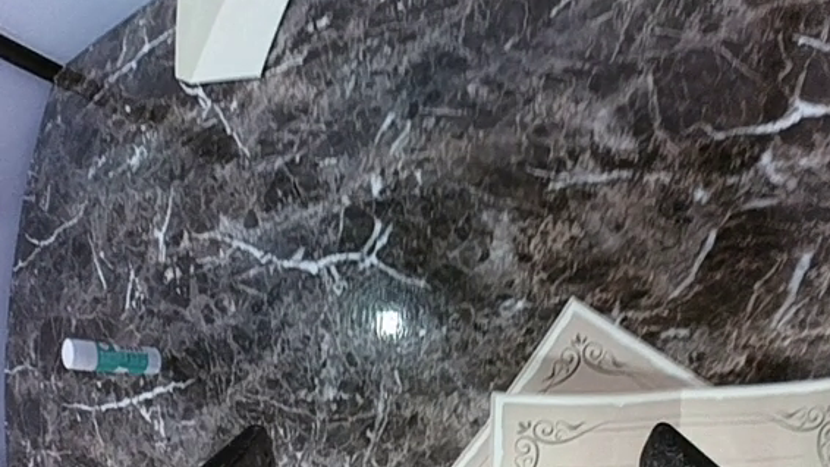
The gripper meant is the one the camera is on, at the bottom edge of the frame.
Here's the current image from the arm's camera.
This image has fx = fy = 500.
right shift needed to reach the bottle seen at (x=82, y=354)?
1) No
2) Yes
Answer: 1) No
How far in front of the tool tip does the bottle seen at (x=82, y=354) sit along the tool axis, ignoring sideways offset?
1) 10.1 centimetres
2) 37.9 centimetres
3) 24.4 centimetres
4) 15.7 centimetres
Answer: 4) 15.7 centimetres
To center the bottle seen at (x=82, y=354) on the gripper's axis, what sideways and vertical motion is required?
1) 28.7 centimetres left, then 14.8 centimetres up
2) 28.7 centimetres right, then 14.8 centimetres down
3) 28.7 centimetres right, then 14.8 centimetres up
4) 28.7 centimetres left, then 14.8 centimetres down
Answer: 4) 28.7 centimetres left, then 14.8 centimetres down
